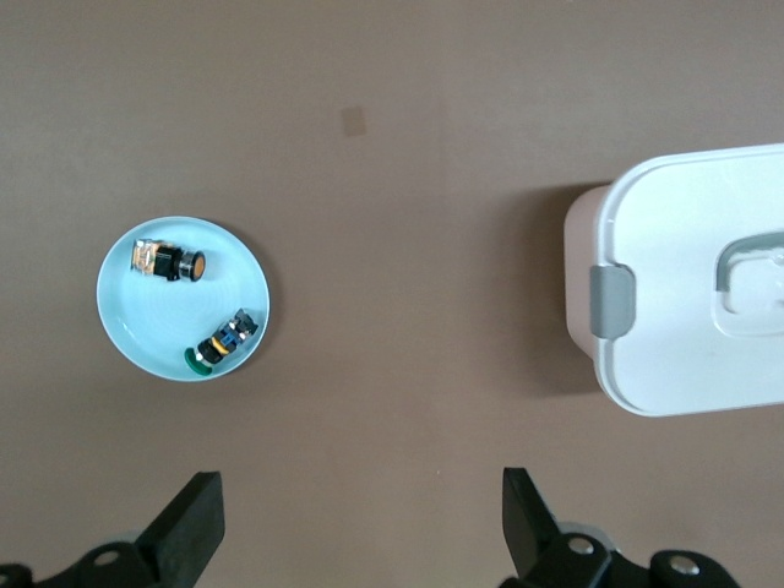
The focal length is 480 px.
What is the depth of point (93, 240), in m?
0.520
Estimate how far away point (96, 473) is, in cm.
57.1
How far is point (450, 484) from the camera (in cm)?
60.5
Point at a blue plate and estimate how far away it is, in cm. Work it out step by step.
Pixel: (153, 317)
Opposite edges: (97, 298), (268, 298)
Apparent size = 268 − 97 = 171 px
Actual size ≈ 18.6 cm
Distance = focal length × actual size ÷ apparent size = 480 × 18.6 ÷ 171 = 52.2 cm
